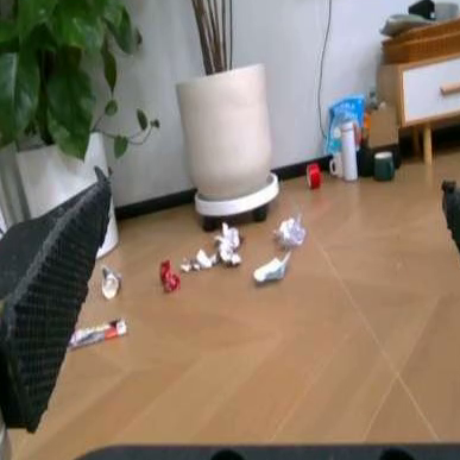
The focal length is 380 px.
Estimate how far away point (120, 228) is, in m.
2.002
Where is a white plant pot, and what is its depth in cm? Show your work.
Pixel: (222, 106)
Opposite edges: (185, 141), (269, 127)
Apparent span = √((269 − 185)² + (141 − 127)²) = 85 px
Actual span ≈ 35.8 cm
Distance from the camera = focal length × actual span / apparent span = 380 × 35.8 / 85 = 160.0 cm
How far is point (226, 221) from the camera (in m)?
1.733
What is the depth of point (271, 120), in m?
2.090
